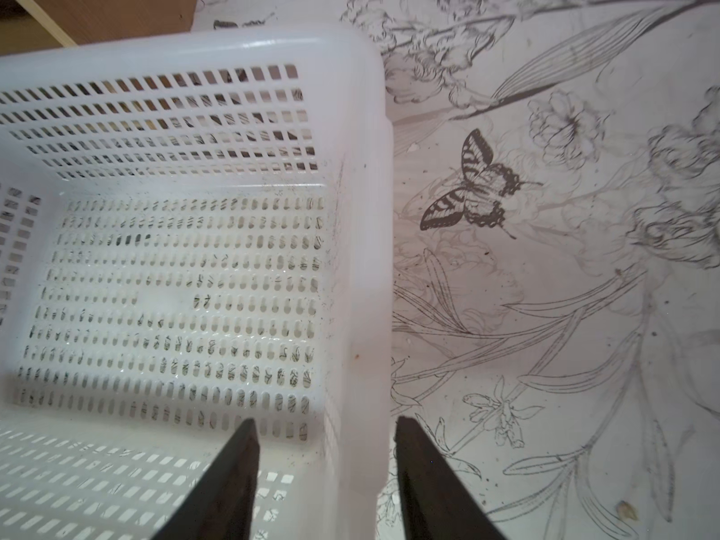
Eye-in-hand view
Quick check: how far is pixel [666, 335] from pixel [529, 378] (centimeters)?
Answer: 8.7 centimeters
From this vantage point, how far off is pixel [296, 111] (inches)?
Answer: 7.6 inches
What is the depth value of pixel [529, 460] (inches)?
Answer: 7.9 inches
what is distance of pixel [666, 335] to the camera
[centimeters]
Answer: 21.3 centimeters
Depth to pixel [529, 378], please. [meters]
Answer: 0.212 meters
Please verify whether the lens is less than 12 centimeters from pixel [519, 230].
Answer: no
